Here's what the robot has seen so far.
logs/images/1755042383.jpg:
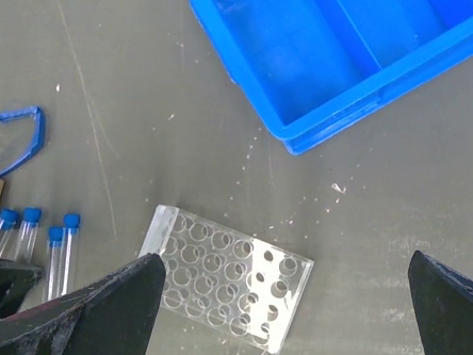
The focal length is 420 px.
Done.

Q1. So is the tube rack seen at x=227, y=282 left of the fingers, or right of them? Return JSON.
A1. {"result": "left"}

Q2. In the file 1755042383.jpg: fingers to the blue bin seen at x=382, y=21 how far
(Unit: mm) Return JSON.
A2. {"result_mm": 287}

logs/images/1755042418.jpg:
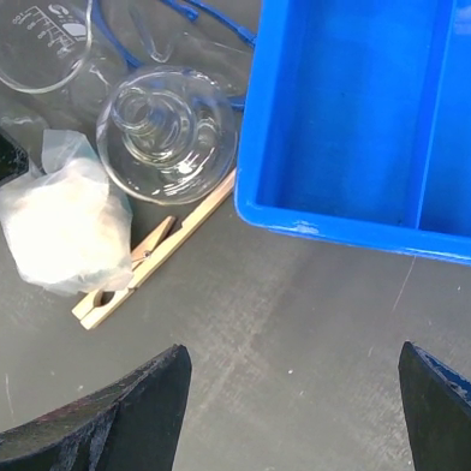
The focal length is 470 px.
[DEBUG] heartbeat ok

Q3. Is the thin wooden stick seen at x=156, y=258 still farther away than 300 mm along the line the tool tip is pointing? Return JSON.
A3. {"result": false}

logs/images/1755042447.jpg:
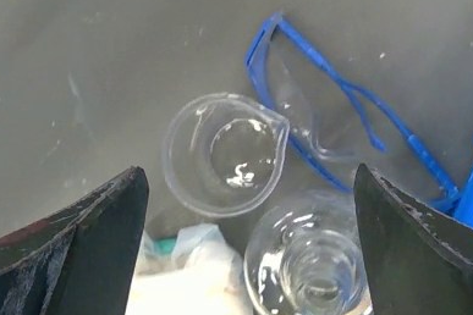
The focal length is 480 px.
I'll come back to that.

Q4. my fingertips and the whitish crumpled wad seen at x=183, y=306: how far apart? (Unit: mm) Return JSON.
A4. {"result_mm": 131}

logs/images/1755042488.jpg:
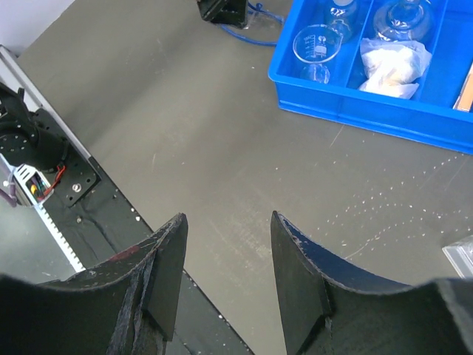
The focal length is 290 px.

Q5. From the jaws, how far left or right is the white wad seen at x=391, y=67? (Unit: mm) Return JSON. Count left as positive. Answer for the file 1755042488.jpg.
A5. {"left_mm": -195}

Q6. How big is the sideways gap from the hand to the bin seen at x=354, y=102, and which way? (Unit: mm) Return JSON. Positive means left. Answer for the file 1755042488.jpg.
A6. {"left_mm": -145}

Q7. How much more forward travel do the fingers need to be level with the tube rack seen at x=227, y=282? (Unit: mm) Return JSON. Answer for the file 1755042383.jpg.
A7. {"result_mm": 101}

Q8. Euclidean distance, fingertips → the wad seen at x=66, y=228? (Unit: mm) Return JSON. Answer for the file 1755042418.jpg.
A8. {"result_mm": 191}

